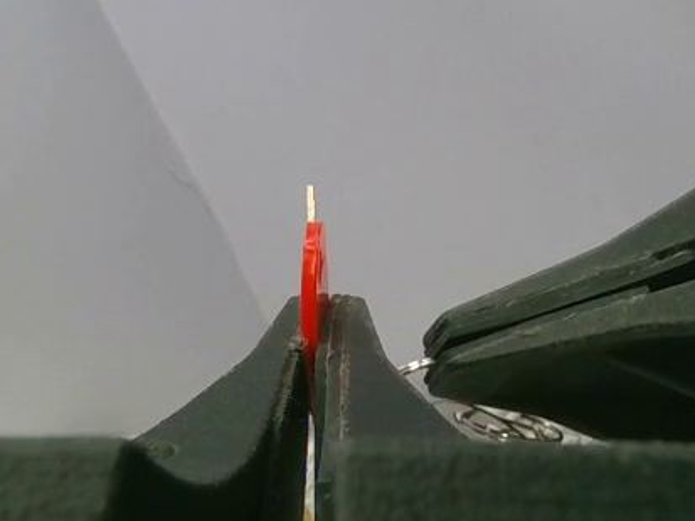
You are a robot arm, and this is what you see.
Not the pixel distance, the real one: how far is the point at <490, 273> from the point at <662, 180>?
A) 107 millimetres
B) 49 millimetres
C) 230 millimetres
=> C
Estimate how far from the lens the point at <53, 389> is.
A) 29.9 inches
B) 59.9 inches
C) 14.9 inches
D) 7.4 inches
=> A
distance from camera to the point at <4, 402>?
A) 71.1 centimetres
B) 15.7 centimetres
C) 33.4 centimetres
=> A
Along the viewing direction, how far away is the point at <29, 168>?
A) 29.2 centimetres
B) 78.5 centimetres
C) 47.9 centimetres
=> B
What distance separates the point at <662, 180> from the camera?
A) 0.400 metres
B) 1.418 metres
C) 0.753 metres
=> C
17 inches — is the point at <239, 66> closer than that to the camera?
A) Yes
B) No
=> B
